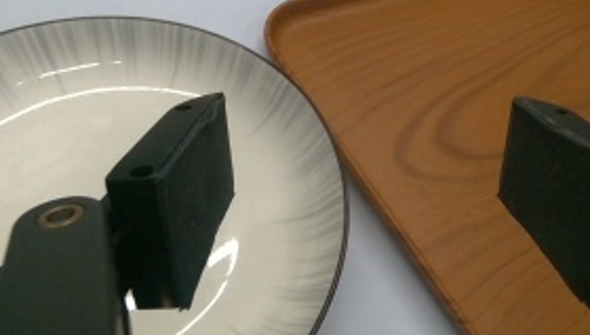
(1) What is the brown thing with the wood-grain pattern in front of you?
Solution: It is a tray with a rounded corner and a raised edge.
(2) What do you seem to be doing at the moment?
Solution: I seem to be holding my open gripper over some tableware, but nothing is in my grasp, so the exact task isn't clear.
(3) Distance of the tray at (542, 45) from the lens? Use meters.
Solution: 0.284
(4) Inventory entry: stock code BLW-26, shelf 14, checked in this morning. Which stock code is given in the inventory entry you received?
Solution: The stock code in the entry is BLW-26.
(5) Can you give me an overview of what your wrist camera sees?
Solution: My two dark gripper fingers are spread apart in front of a pale surface. On the left is a round, off-white plate with grey streaks around its rim and a dark edge. On the right is a brown tray with a wood-grain pattern and a raised edge.
